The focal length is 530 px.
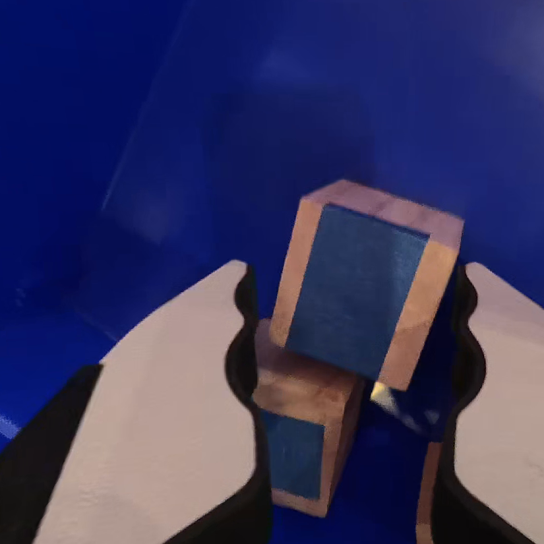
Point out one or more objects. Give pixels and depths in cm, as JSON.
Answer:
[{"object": "bin", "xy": [2, 10], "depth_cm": 12.0}, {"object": "tilted cube", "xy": [361, 284], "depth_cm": 12.3}]

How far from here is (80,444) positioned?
81 millimetres

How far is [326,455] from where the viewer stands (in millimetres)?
141

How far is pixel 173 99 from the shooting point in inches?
6.75

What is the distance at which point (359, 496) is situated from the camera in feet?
0.607

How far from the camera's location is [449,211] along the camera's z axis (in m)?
0.149
